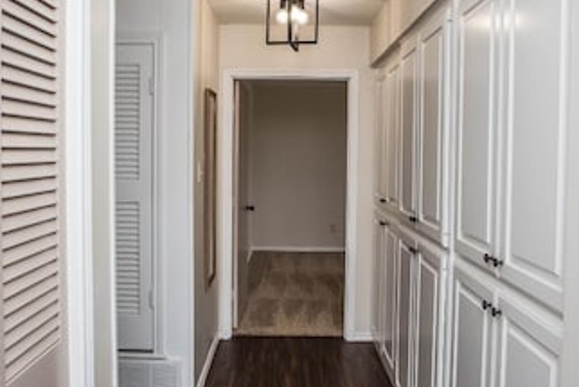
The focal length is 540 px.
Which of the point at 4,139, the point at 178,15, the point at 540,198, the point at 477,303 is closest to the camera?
the point at 4,139

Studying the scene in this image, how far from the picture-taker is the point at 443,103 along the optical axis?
2.14 meters

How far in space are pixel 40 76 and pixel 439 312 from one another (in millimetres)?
1740

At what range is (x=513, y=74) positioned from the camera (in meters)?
1.51

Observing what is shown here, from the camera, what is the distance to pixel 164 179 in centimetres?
303

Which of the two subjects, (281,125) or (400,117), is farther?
(281,125)

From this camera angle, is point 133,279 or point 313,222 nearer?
point 133,279

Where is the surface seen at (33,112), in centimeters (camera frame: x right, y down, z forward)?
(-58, -18, 120)

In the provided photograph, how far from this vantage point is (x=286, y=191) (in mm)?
7936

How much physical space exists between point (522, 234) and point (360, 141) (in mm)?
2650

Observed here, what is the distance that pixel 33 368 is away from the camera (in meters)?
1.23

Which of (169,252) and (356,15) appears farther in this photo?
(356,15)

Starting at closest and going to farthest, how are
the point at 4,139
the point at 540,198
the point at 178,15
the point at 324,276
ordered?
1. the point at 4,139
2. the point at 540,198
3. the point at 178,15
4. the point at 324,276

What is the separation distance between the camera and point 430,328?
240cm

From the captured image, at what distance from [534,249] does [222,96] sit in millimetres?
2980

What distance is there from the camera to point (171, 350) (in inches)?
121

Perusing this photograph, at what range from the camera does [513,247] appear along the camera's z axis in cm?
151

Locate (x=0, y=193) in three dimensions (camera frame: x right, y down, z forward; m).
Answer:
(-0.58, 0.00, 1.07)

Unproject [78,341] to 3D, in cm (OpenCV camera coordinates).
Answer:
(-56, 39, 143)

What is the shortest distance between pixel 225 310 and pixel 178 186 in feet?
4.76

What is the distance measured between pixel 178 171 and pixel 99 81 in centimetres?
149

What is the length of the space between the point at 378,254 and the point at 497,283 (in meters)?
2.22

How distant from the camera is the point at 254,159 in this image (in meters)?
7.82
